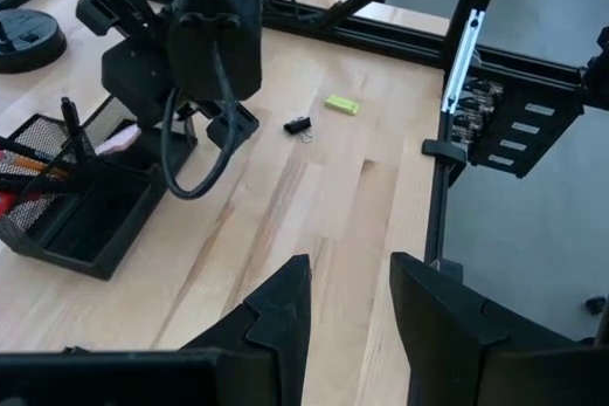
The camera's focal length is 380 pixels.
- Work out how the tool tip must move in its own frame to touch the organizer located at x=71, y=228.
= left 26.2 cm, then down 10.6 cm, then forward 25.9 cm
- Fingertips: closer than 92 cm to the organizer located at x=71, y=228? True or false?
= true
